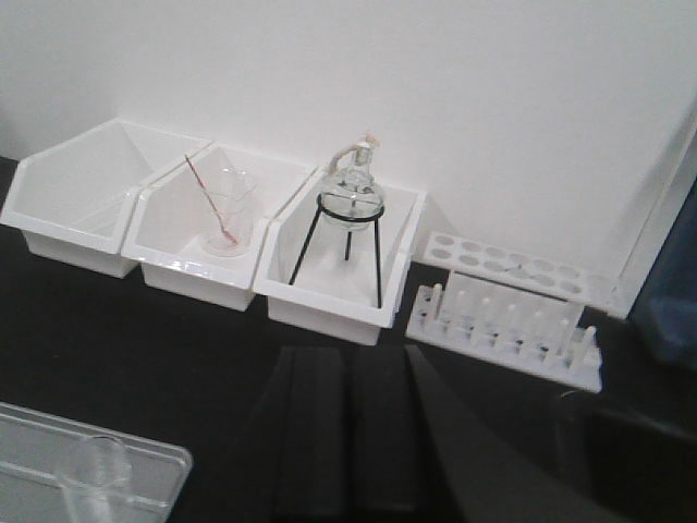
Weighing the spot at pixel <162, 257> against the tray at pixel <154, 479> for camera distance, the nearer is the tray at pixel <154, 479>.
The spot at pixel <680, 336> is at a depth of 64 cm.
Seen from the camera, the spot at pixel <182, 422> lies at a depth of 50 cm.
The spot at pixel <482, 153> is at a depth of 70 cm.
Seen from the camera, the spot at pixel <241, 312> lies at a depth of 64 cm.
Measured from the camera, the spot at pixel <60, 87> is 81 cm away.
The range from the camera to the spot at pixel <44, 227> is 63 cm.
